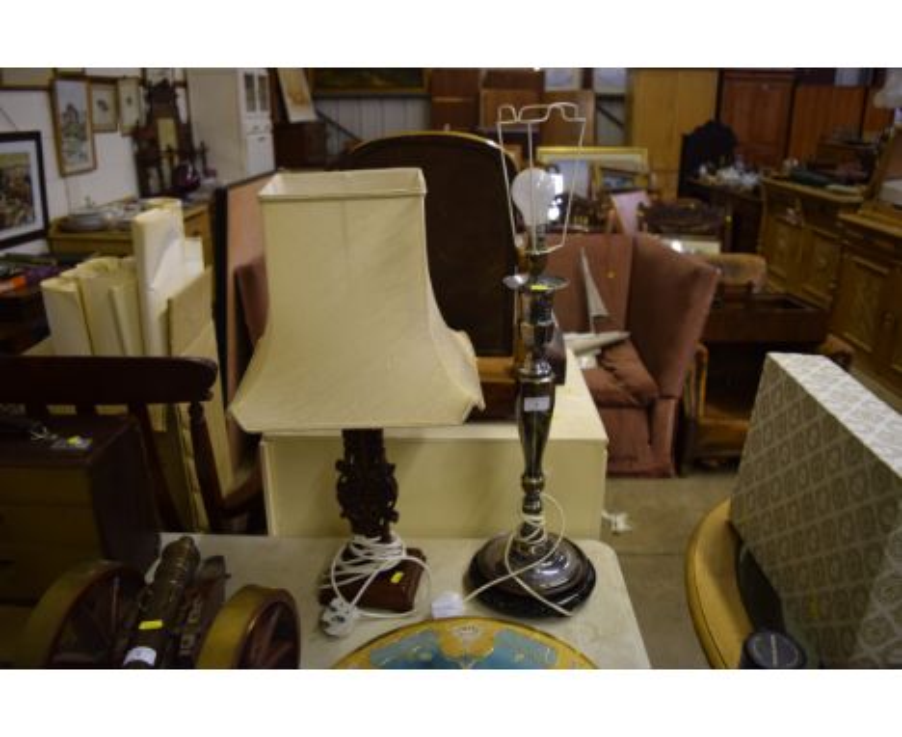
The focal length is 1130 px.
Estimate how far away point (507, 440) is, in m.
1.877
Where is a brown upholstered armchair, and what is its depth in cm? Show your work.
Location: (650, 346)
Opposite edges: (627, 236), (650, 475)
Span in pixels = √((650 - 627)² + (475 - 236)²) = 240 px
Physical span ≈ 69.8 cm
Distance from the camera = focal length × physical span / span in pixels = 1130 × 69.8 / 240 = 328.6 cm
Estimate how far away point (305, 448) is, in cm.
190.8
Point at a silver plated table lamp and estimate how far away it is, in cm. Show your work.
Location: (530, 546)
Opposite edges: (534, 616), (538, 107)
Span in pixels = √((538 - 534)² + (616 - 107)²) = 509 px
Physical span ≈ 75.0 cm
Distance from the camera = focal length × physical span / span in pixels = 1130 × 75.0 / 509 = 166.5 cm
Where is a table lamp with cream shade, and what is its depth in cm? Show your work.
Location: (355, 354)
Opposite edges: (340, 172), (378, 608)
Span in pixels = √((378 - 340)² + (608 - 172)²) = 438 px
Physical span ≈ 57.1 cm
Distance from the camera = focal length × physical span / span in pixels = 1130 × 57.1 / 438 = 147.3 cm
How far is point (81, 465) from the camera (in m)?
1.582
